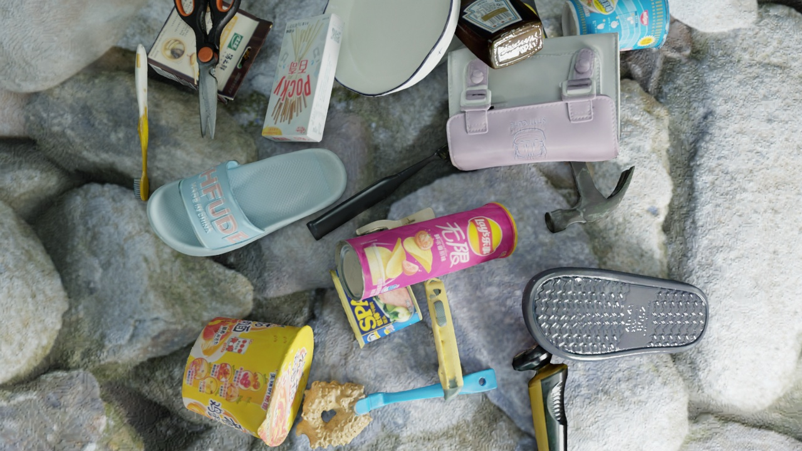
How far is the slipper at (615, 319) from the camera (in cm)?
71.3
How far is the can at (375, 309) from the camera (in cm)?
70.5
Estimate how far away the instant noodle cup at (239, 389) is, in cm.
65.6
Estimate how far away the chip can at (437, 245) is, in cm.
66.6
